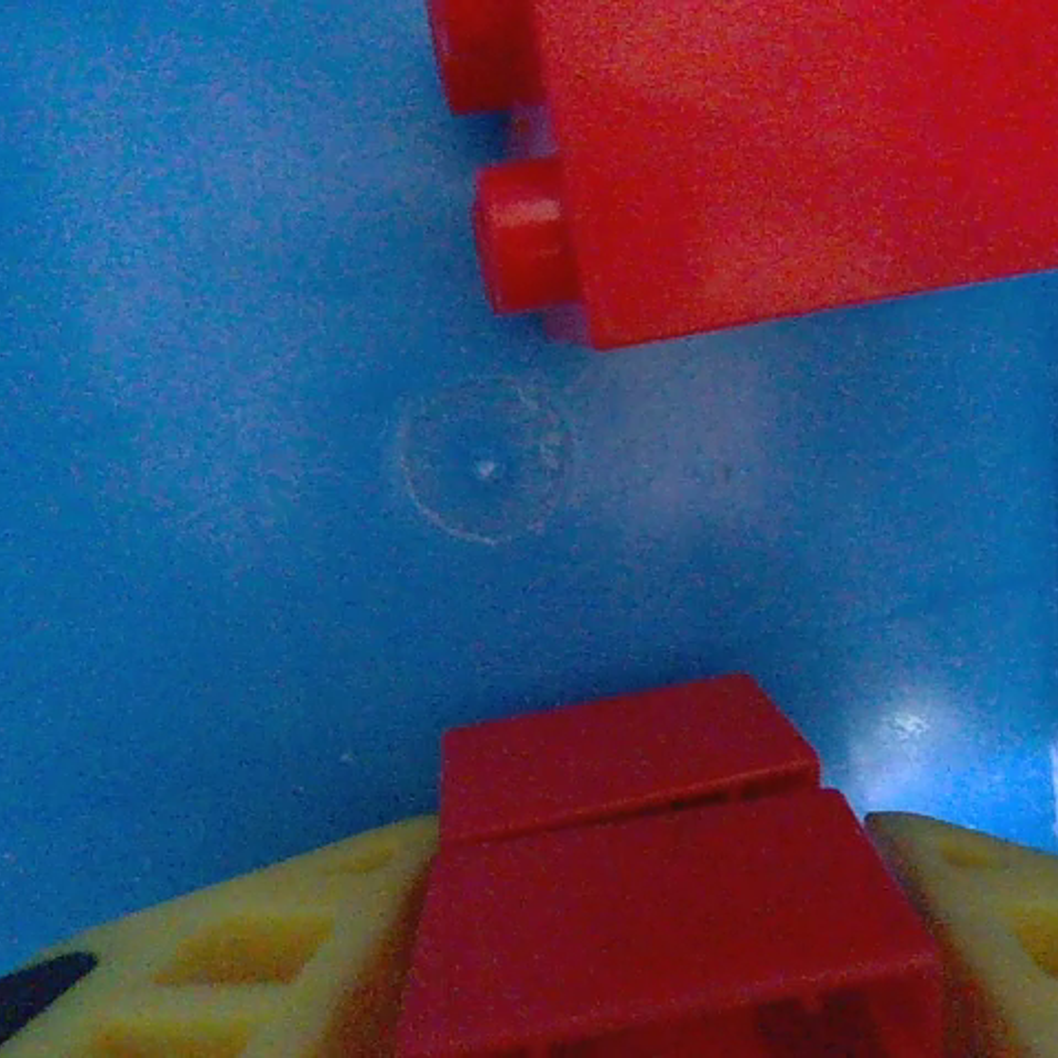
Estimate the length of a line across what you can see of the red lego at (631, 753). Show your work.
Real span ≈ 3.4 cm
Edge pixels: (442, 786), (791, 727)
Span in pixels = √((791 - 442)² + (786 - 727)²) = 354 px
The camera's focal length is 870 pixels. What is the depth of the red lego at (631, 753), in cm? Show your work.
Depth = focal length · real span / span in pixels = 870 · 3.4 / 354 = 8.4 cm
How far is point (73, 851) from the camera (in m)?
0.093
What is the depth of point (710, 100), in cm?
5.9
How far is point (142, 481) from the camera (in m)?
0.086
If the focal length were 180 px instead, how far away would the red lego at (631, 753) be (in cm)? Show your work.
Depth = focal length · real span / span in pixels = 180 · 3.4 / 354 = 1.7 cm
